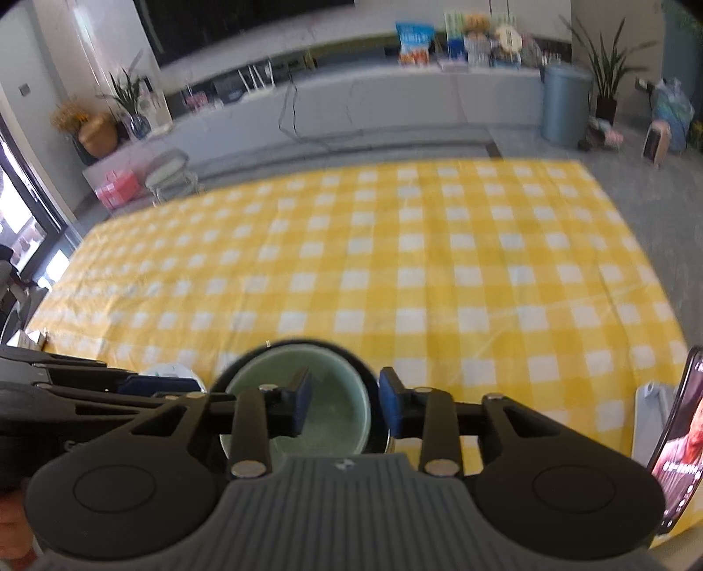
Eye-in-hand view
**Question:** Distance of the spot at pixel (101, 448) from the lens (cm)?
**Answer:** The depth is 5.1 centimetres.

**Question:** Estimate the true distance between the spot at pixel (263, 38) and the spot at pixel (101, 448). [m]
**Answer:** ~1.935 metres

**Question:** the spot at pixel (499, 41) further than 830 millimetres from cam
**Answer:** yes

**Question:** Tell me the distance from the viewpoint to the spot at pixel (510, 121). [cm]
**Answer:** Close to 131.1 centimetres.

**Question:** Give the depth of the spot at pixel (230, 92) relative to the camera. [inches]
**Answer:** That's 61.3 inches.

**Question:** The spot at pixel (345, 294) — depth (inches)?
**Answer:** Close to 14.0 inches.

